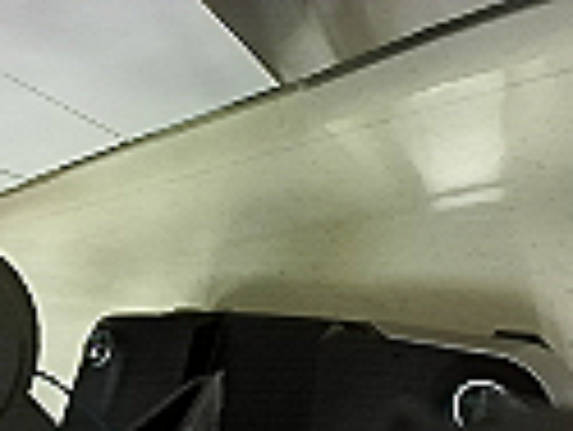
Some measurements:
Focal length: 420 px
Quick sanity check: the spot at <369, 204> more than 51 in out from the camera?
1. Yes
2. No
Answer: 2
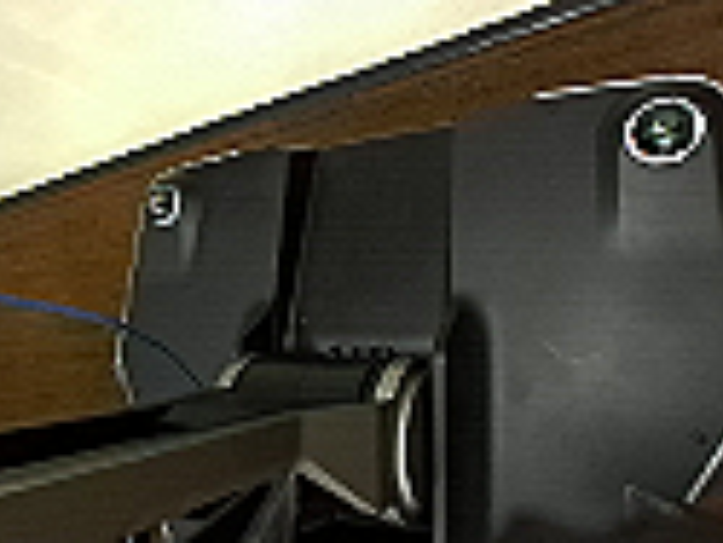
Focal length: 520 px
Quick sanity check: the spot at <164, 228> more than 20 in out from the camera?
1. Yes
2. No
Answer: 1
